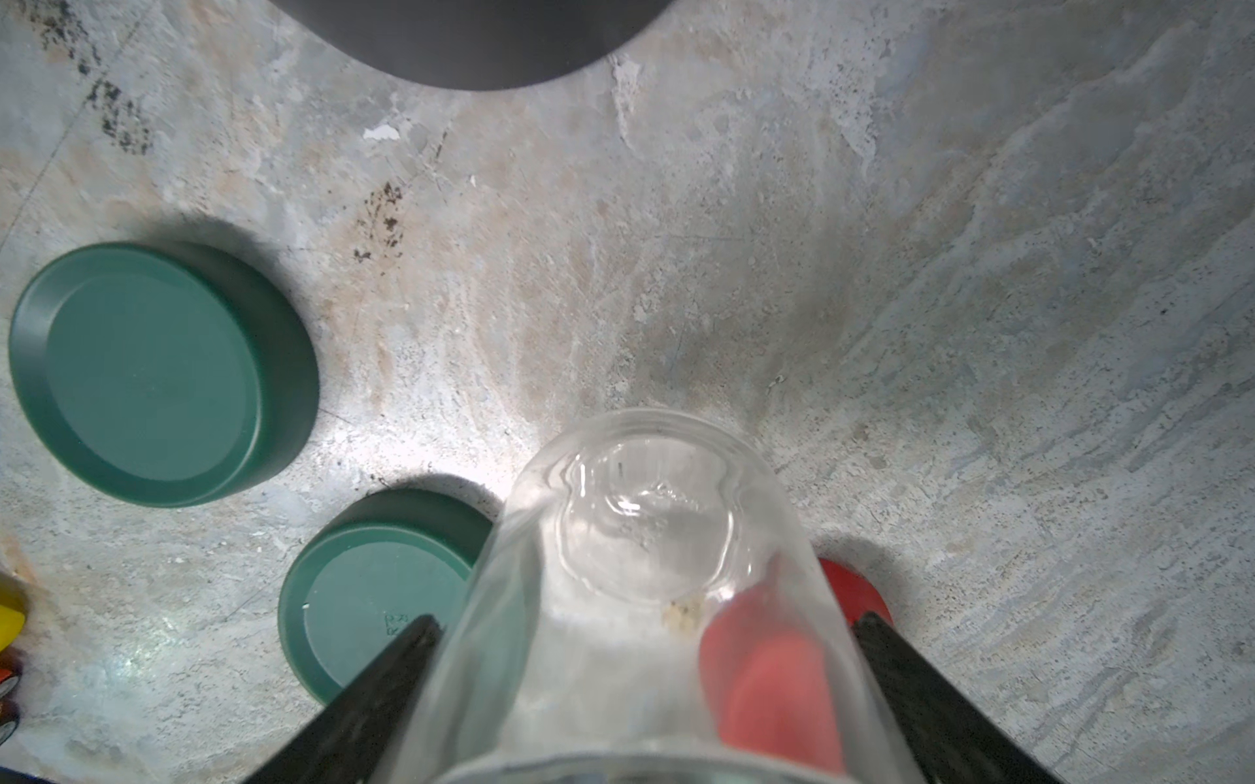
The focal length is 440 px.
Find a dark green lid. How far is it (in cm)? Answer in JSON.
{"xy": [163, 366], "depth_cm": 14.0}
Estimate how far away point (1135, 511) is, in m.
0.175
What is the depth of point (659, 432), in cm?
16.1
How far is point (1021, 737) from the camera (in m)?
0.195
